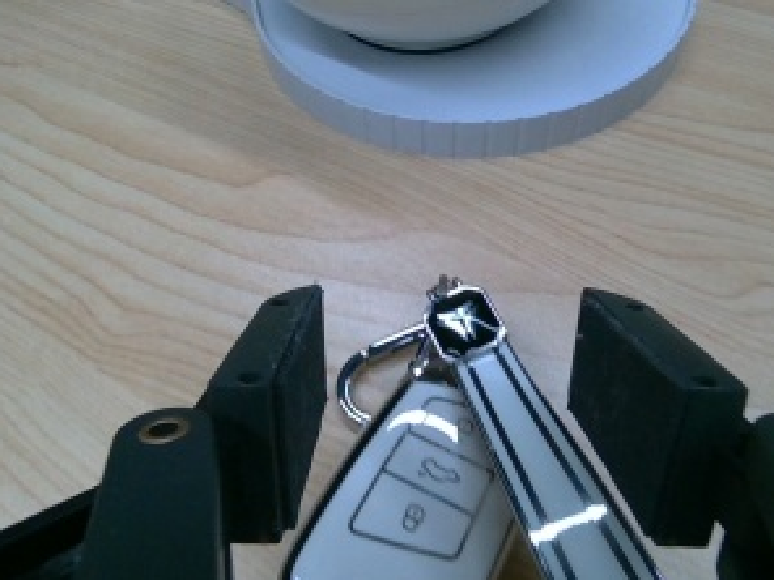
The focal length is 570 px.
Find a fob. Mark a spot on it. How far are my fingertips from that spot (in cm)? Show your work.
Where the fingertips would meet: pixel (449, 346), depth ≈ 11.2 cm
Fob: pixel (398, 549), depth ≈ 11.4 cm
Ahead = object depth − fingertip depth = 11.4 − 11.2 = 0.2 cm
Right of the fingertips ≈ -1.0 cm
Down from the fingertips ≈ 4.1 cm
Distance = √(ahead² + right² + down²) = √(0.2² + (-1.0)² + 4.1²) = 4.2 cm
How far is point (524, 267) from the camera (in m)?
0.168
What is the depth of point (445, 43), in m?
0.186
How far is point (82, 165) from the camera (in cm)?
20.0
